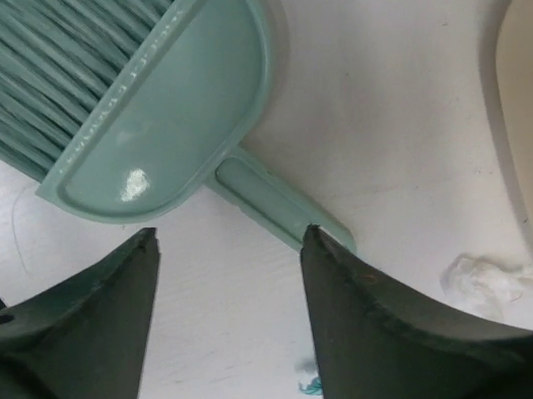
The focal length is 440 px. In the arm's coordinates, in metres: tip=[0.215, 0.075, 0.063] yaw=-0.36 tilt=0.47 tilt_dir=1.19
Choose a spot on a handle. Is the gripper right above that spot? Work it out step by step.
Handle: at (281, 208)
Where the gripper would land: (229, 182)
Gap right in the picture ≈ 0.023 m
Gap up in the picture ≈ -0.014 m
Picture right, in the arm's axes = (cos(yaw), sin(yaw)) = (cos(-0.36), sin(-0.36)) = (0.936, -0.352)
Picture up, in the arm's axes = (-sin(yaw), cos(yaw)) = (0.352, 0.936)
Move = gap right × picture right + gap up × picture up = 0.023 × (0.936, -0.352) + (-0.014) × (0.352, 0.936) = (0.017, -0.021) m
Target = tip + move = (0.215, 0.075) + (0.017, -0.021) = (0.232, 0.054) m
Length of the move = √(0.017² + (-0.021)²) = 0.027 m
Lined up (within 0.02 m)? 0.027 ≥ 0.02, so no
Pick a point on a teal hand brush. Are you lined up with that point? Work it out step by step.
Teal hand brush: at (87, 61)
Where the gripper would land: (229, 182)
Gap right in the picture ≈ -0.055 m
Gap up in the picture ≈ 0.053 m
Picture right, in the arm's axes = (cos(yaw), sin(yaw)) = (cos(-0.36), sin(-0.36)) = (0.936, -0.352)
Picture up, in the arm's axes = (-sin(yaw), cos(yaw)) = (0.352, 0.936)
Move = gap right × picture right + gap up × picture up = -0.055 × (0.936, -0.352) + 0.053 × (0.352, 0.936) = (-0.033, 0.069) m
Target = tip + move = (0.215, 0.075) + (-0.033, 0.069) = (0.182, 0.144) m
Length of the move = √((-0.033)² + 0.069²) = 0.076 m
Lined up (within 0.02 m)? 0.076 ≥ 0.02, so no
